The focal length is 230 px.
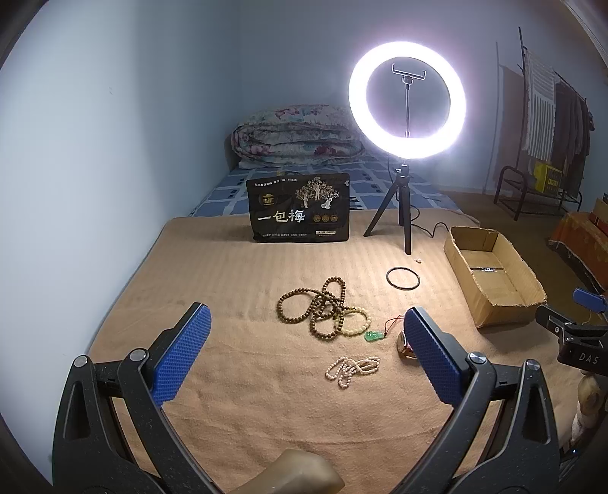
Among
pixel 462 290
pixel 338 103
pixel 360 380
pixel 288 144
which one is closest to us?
pixel 360 380

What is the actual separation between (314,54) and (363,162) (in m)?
0.87

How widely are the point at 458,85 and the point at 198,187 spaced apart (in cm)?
91.6

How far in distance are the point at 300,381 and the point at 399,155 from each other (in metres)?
0.46

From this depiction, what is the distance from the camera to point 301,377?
28.0cm

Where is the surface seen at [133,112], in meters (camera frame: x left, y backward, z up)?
(0.439, -0.414, 0.327)

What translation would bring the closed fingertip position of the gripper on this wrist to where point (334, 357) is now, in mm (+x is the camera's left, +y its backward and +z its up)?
(-44, -175, -135)

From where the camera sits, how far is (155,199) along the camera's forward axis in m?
0.57

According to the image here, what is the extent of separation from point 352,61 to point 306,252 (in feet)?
4.96

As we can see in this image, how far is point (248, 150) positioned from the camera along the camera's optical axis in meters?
1.15

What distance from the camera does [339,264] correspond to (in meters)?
0.49

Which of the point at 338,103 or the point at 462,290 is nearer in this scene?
the point at 462,290

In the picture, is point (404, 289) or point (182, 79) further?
point (182, 79)

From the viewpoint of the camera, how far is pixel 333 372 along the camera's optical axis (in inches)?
11.19

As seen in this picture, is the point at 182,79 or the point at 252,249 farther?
the point at 182,79

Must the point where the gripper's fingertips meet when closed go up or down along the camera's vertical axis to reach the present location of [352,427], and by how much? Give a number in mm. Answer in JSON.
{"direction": "down", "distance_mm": 193}

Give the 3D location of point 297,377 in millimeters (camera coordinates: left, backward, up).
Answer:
(10, -280, -188)

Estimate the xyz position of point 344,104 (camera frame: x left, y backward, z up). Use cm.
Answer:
(-27.6, -143.7, 94.9)

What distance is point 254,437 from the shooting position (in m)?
0.20

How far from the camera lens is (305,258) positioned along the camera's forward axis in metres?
0.51

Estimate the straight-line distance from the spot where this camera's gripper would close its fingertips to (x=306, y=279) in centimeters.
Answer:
32.6

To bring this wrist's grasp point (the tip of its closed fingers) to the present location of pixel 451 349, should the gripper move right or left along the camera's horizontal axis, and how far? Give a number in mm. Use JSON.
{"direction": "right", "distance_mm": 55}

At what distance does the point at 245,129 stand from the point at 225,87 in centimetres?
29.2

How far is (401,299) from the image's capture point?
1.292ft

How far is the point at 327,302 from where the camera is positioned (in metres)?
0.40

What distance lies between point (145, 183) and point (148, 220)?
0.342 feet

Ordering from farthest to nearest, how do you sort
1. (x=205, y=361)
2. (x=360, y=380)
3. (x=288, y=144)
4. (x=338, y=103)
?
(x=338, y=103), (x=288, y=144), (x=205, y=361), (x=360, y=380)
